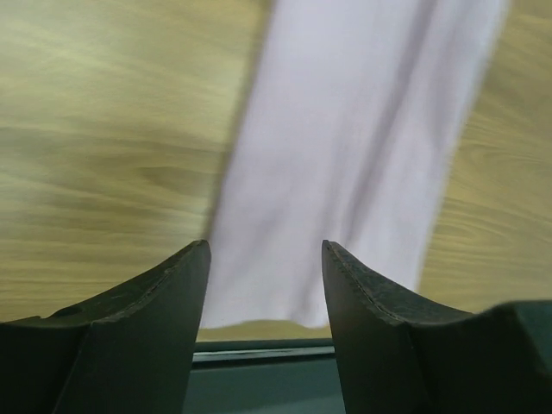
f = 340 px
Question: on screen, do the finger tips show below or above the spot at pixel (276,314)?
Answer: above

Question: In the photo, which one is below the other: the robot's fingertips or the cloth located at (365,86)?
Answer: the robot's fingertips

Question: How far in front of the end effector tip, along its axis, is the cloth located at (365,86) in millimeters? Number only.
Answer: 132

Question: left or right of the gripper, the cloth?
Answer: right

